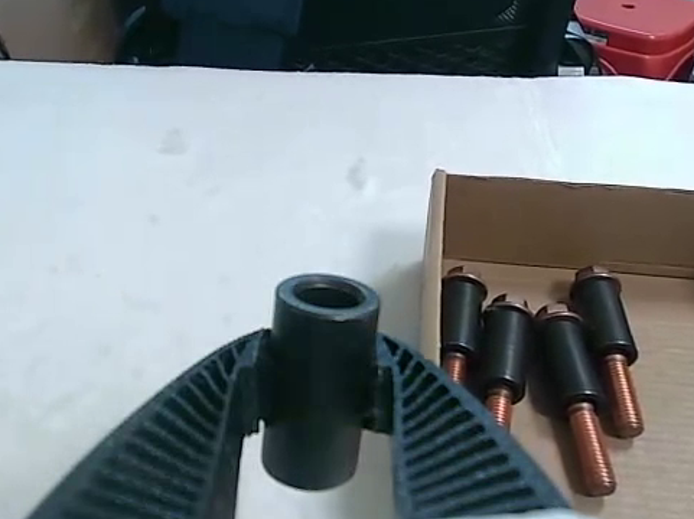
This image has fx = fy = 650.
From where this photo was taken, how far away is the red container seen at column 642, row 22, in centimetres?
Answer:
Approximately 123.6 centimetres
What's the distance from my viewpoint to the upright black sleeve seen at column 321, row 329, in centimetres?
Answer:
Approximately 12.1 centimetres
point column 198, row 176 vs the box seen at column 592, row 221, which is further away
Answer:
Point column 198, row 176
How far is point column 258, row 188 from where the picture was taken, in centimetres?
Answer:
Approximately 34.7 centimetres
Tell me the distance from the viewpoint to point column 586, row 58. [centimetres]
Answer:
Approximately 70.1 centimetres
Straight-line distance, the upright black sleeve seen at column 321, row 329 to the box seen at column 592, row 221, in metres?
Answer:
Approximately 0.193 metres
